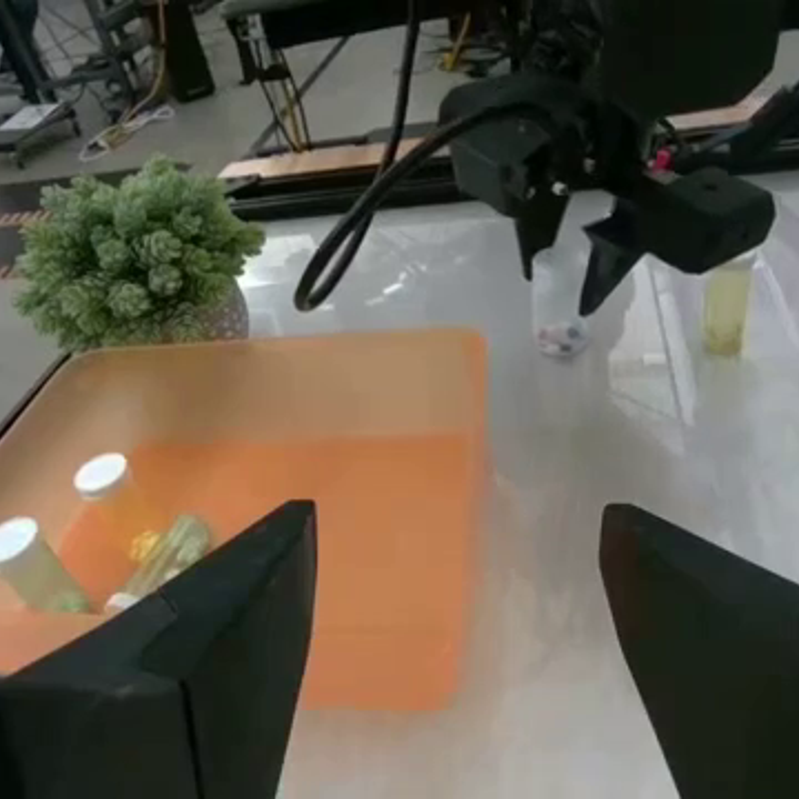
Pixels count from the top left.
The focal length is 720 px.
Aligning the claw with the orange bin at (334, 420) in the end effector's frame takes 0.05 meters left and 0.10 meters down.
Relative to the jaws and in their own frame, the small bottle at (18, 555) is 0.18 meters left, 0.12 meters down and 0.18 meters forward.
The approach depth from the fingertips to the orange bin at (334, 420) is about 0.30 meters.
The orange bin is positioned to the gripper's left.
